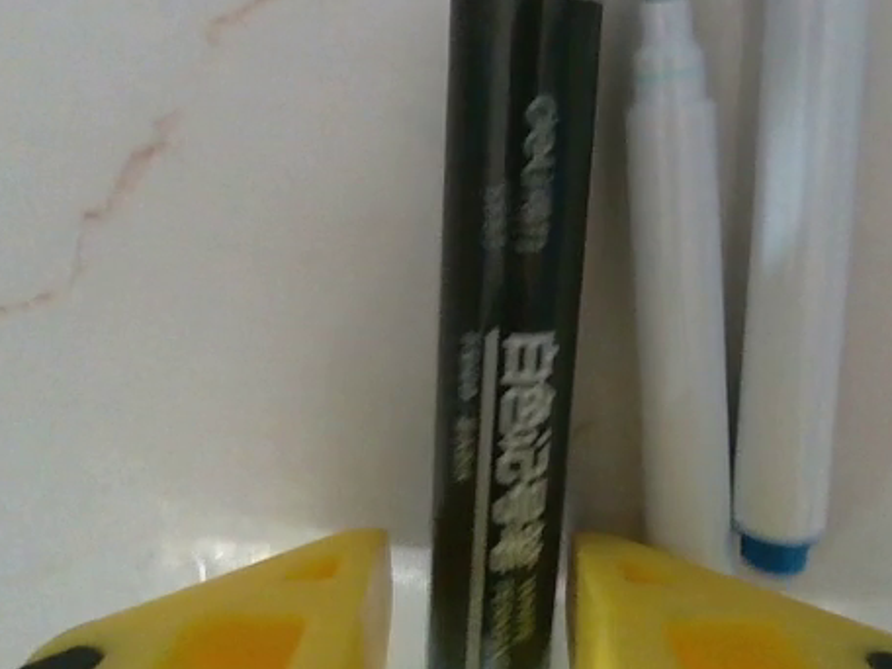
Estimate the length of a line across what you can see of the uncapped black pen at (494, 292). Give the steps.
True size ≈ 1.4 cm
Opposite edges: (441, 291), (580, 296)
Apparent size = √((580 − 441)² + (296 − 291)²) = 139 px
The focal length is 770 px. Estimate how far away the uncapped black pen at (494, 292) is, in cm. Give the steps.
Depth = focal length × true size ÷ apparent size = 770 × 1.4 ÷ 139 = 7.8 cm
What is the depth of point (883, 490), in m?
0.088
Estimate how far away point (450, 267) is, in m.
0.075
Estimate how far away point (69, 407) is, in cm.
10.1
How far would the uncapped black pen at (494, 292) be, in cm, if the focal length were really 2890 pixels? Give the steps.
Depth = focal length × true size ÷ apparent size = 2890 × 1.4 ÷ 139 = 29.1 cm
